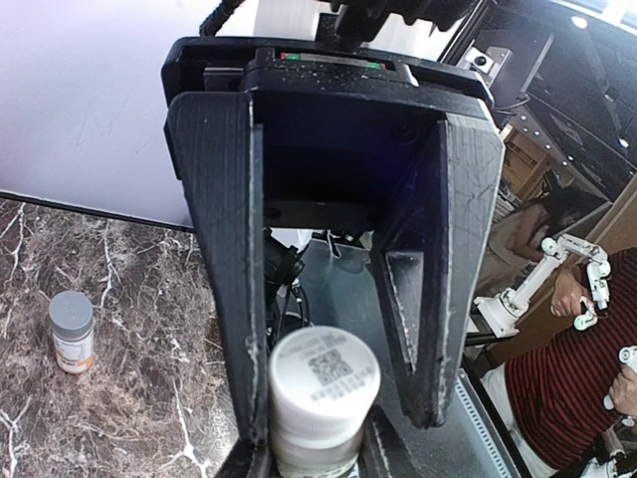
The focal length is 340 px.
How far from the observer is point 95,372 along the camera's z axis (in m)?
0.35

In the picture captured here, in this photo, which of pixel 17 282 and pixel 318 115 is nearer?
pixel 318 115

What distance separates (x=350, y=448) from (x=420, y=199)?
2.74 inches

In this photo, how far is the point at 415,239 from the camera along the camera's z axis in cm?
11.3

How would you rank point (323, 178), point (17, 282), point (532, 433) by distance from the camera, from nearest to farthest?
point (323, 178) → point (17, 282) → point (532, 433)

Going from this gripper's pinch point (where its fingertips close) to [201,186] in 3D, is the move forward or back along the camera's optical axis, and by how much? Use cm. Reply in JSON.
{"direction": "back", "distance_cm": 2.4}

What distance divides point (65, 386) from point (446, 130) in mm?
460

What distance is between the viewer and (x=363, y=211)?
12.6cm

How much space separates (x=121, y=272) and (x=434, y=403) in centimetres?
53.7

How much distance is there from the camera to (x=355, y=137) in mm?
91

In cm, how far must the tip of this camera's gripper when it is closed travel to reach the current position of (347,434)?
2.5

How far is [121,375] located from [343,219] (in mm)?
399

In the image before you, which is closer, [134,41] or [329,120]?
[329,120]

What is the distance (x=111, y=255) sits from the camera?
1.661 ft

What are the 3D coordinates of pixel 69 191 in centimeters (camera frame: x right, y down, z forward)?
(-48.9, -9.9, 57.1)

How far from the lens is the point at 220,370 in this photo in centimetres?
45.9

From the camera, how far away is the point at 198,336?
1.595 feet

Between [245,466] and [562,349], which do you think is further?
[562,349]

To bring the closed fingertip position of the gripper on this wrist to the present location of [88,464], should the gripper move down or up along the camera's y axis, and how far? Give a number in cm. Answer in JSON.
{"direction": "down", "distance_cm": 19.5}

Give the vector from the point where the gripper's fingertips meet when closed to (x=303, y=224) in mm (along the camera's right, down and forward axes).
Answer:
(-5, -60, 38)

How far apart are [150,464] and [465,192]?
42.1 centimetres

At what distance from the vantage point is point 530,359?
0.80m

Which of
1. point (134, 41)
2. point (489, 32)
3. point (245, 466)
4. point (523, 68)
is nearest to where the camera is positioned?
point (245, 466)

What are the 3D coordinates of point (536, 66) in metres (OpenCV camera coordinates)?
(0.422, -0.324, 0.481)

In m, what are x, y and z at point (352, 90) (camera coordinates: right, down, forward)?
(0.011, -0.038, 0.080)

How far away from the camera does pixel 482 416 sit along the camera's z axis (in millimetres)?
638

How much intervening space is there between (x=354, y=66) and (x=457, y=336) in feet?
0.25
